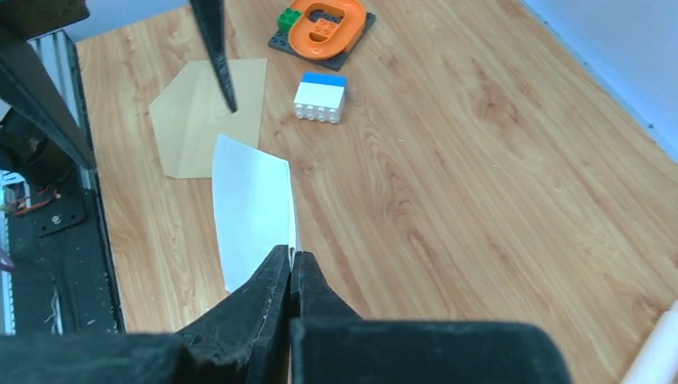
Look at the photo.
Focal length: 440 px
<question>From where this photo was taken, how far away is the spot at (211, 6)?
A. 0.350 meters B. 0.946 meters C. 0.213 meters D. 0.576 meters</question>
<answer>C. 0.213 meters</answer>
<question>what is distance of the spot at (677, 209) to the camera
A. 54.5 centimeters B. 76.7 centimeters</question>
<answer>A. 54.5 centimeters</answer>
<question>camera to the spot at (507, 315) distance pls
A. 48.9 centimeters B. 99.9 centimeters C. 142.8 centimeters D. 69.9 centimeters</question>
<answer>A. 48.9 centimeters</answer>
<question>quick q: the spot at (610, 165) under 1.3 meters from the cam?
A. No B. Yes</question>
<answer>B. Yes</answer>
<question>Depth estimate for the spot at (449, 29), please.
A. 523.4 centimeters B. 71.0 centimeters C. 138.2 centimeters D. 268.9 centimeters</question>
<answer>B. 71.0 centimeters</answer>
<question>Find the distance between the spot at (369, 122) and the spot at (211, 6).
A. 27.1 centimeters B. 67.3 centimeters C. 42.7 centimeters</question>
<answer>C. 42.7 centimeters</answer>
